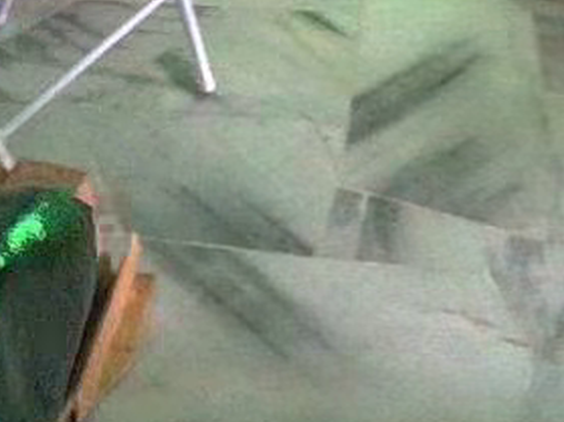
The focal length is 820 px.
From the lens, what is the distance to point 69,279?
0.093 m

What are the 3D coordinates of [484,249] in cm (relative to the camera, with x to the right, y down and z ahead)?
(27.0, 5.1, 109.5)

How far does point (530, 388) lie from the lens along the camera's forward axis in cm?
95.0

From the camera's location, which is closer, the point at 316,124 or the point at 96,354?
the point at 96,354

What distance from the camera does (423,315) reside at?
1.014 m

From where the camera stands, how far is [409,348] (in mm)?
981

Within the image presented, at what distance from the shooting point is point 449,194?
116.4 cm

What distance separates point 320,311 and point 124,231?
0.288 metres

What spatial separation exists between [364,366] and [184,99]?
21.55 inches

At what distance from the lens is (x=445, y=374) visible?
0.959 meters

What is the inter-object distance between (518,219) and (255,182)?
0.370 meters

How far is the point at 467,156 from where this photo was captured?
4.017 ft

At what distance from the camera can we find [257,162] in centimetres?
119.9

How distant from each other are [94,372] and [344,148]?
20.66 inches

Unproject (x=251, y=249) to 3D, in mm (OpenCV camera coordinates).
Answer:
(-40, 50, 1083)

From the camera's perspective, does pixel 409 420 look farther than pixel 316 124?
No

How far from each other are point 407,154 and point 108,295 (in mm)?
518

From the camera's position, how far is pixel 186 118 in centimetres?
126.3

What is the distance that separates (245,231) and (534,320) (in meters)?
0.387

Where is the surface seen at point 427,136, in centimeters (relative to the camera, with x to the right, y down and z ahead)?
(22.3, -11.5, 125.1)
